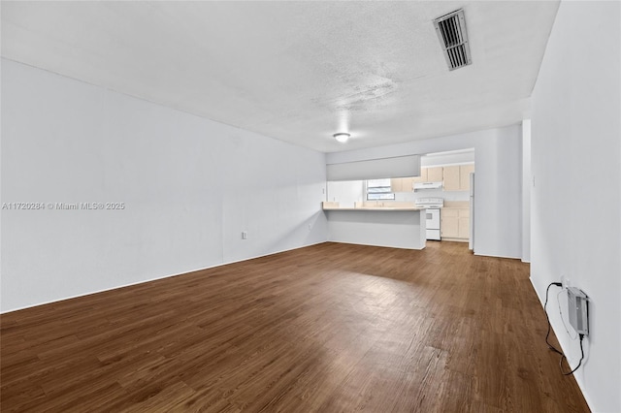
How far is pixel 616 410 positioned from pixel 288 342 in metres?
1.74

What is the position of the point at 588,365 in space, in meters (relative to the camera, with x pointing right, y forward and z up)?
(1.46, 1.35, -0.84)

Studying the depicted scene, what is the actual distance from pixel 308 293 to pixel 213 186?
2675 millimetres

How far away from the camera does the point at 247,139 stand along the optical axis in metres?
5.34

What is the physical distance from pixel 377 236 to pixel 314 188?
2.17 metres

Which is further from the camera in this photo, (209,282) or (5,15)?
(209,282)

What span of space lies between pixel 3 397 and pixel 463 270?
5098 millimetres

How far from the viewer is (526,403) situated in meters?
1.38

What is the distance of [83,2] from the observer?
1.91m

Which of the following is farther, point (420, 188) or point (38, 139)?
point (420, 188)

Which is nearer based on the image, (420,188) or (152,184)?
(152,184)

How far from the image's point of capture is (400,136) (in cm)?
586

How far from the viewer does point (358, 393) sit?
4.83 ft

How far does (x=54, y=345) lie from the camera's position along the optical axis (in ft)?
6.70

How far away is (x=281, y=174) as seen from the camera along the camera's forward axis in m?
6.18

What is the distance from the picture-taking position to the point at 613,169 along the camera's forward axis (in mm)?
1040

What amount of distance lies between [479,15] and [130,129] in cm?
420

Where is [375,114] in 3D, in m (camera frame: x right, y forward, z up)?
(1.11, 4.39, 1.57)

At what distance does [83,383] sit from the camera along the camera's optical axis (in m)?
1.59

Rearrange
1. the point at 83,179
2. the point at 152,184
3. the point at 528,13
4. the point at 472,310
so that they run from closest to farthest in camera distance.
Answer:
the point at 528,13 → the point at 472,310 → the point at 83,179 → the point at 152,184

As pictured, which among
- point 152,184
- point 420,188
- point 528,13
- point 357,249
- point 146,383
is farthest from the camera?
point 420,188

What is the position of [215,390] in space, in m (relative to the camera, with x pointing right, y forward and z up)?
(-0.56, 1.51, -1.08)

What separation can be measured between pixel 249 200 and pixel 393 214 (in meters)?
3.58
